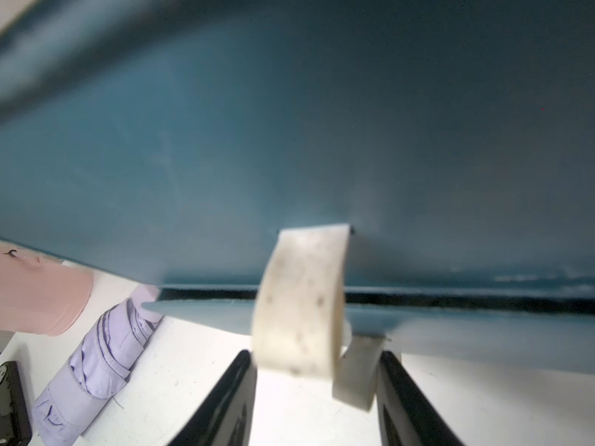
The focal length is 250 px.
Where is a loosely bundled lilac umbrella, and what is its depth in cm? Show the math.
Location: (93, 375)
Endpoints: (77, 348), (124, 384)
Span in the image = √((124 - 77)² + (384 - 348)²) = 59 px
Physical span ≈ 6.4 cm
Distance = focal length × physical span / span in the image = 250 × 6.4 / 59 = 27.1 cm
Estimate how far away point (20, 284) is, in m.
0.31
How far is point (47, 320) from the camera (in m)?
0.33
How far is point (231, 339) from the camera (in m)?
0.24
